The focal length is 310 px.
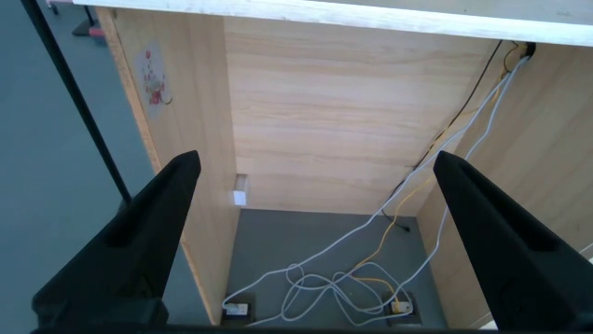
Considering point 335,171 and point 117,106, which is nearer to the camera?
point 335,171

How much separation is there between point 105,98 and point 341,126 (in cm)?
110.7

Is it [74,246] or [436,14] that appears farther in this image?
[74,246]

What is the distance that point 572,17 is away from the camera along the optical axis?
287 millimetres

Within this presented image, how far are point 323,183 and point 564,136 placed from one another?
67.1 centimetres

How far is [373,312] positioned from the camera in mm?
1041

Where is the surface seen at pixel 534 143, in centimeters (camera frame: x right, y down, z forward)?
(55.4, -5.5, 75.0)

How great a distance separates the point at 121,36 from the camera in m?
0.310

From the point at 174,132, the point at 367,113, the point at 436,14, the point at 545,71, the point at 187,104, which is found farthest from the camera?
the point at 367,113

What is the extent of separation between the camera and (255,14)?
27.4 cm

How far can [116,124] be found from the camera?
4.433 feet

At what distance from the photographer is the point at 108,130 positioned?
1333 mm

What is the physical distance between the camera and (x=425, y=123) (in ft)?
3.169

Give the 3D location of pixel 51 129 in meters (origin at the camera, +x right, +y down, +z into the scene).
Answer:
(-1.014, -0.156, 1.347)

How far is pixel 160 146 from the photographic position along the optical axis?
1.386ft

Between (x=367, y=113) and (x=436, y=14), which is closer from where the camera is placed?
(x=436, y=14)

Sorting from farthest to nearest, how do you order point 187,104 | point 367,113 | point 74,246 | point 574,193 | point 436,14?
point 74,246 → point 367,113 → point 574,193 → point 187,104 → point 436,14

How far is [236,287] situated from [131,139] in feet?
2.442

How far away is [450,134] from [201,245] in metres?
0.786

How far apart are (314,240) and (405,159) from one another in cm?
43.4

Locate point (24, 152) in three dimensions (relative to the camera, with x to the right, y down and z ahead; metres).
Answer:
(-1.065, -0.057, 1.278)

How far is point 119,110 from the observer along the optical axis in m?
1.403

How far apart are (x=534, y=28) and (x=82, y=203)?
1346 millimetres
